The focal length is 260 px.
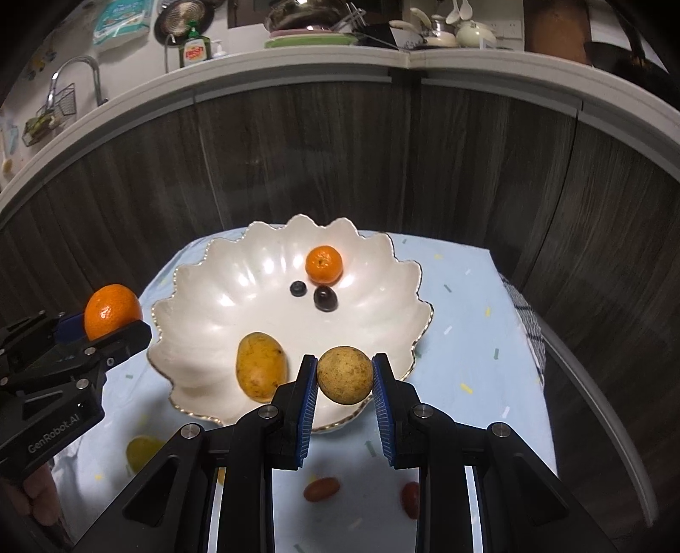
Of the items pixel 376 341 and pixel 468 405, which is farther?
pixel 376 341

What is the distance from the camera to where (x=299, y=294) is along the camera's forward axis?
321 mm

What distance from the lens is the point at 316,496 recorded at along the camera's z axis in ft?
0.52

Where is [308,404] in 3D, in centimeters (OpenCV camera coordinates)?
(-1.2, 3.8, 8.4)

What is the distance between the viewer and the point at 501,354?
9.87 inches

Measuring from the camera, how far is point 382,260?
0.30 metres

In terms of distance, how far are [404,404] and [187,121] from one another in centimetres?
52.4

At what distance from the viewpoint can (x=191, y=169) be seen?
398mm

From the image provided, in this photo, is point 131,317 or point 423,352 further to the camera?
point 423,352

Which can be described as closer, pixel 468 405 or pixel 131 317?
pixel 131 317

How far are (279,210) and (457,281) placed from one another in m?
0.39

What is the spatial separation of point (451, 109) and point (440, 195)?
188mm

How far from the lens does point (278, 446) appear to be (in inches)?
2.48

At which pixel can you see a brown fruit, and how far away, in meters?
[345, 374], 0.102 meters

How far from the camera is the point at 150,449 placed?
0.15 metres

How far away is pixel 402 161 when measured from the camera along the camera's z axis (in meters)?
0.56

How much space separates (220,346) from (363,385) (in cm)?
22.4

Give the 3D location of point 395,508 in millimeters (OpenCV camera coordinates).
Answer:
(41, 172, 154)

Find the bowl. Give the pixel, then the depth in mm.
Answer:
[204, 298], 293 mm
